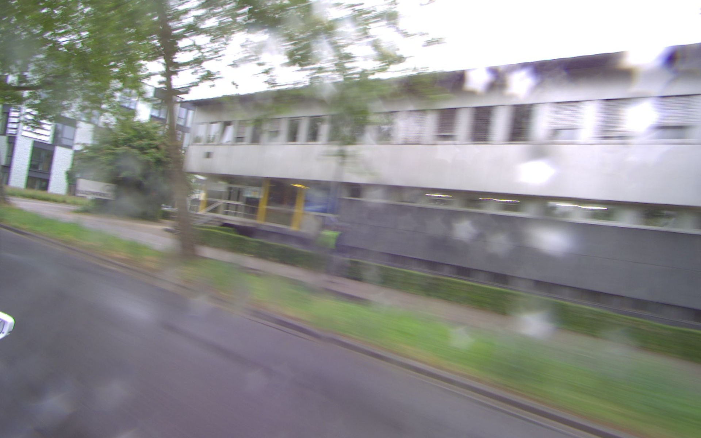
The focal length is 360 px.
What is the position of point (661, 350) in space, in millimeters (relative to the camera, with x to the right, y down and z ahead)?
(6680, 2527, 7775)

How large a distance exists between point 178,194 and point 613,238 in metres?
13.8

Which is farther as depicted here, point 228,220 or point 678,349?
point 228,220

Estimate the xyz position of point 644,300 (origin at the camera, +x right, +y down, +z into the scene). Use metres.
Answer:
(9.71, 2.29, 11.95)

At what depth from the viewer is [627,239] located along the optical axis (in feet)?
40.3

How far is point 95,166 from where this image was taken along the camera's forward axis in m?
29.2

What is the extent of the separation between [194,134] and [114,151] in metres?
6.85

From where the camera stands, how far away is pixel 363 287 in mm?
10480

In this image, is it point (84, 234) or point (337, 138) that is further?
point (84, 234)

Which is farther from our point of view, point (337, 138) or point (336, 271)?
point (336, 271)

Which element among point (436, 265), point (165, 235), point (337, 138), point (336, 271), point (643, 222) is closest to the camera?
point (337, 138)

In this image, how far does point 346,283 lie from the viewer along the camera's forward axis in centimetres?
1078

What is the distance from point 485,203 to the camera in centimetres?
1787

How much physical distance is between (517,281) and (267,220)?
48.1 feet

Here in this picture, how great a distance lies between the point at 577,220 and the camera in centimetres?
1316

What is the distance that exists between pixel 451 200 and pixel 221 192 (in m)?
16.4

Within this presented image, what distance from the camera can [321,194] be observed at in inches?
790

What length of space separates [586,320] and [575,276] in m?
5.10

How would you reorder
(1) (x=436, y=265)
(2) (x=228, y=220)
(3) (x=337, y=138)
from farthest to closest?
1. (2) (x=228, y=220)
2. (1) (x=436, y=265)
3. (3) (x=337, y=138)

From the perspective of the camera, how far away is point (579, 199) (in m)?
13.0

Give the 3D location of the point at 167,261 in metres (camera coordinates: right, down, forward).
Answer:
(-4.26, 0.73, 8.32)

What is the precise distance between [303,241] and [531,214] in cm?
1144

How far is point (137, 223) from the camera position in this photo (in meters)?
23.4
